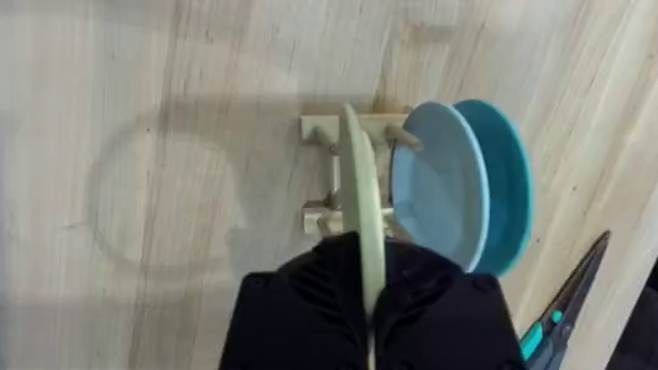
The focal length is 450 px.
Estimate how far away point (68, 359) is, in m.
0.333
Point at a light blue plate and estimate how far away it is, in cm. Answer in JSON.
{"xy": [442, 186], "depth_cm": 27.3}
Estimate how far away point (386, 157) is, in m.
0.337
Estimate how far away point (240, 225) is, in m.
0.330
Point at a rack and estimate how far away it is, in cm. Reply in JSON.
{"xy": [319, 129], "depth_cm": 30.3}
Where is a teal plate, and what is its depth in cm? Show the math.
Pixel: (508, 186)
Edge pixels: (487, 103), (509, 269)
Size in pixels = sqrt((509 - 487)**2 + (269 - 103)**2) = 167 px
True size ~ 9.5 cm
Distance from the camera = focal length * true size / size in pixels = 450 * 9.5 / 167 = 25.6 cm
